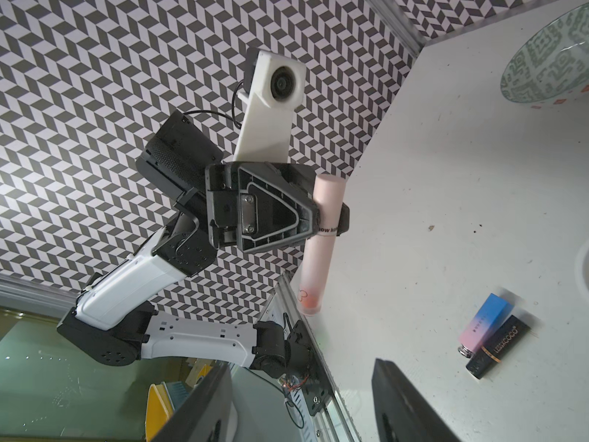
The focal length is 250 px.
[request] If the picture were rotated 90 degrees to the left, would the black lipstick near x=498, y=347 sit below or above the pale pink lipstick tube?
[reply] Above.
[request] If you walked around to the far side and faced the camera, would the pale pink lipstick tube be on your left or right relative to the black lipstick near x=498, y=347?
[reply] Right.
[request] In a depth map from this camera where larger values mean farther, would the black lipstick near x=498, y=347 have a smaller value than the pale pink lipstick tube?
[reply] No.
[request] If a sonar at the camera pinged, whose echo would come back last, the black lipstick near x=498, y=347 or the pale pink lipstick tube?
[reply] The black lipstick.
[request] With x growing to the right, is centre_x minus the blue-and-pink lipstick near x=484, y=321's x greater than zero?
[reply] No.
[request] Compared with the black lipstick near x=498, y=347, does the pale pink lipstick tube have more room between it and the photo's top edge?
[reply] No.
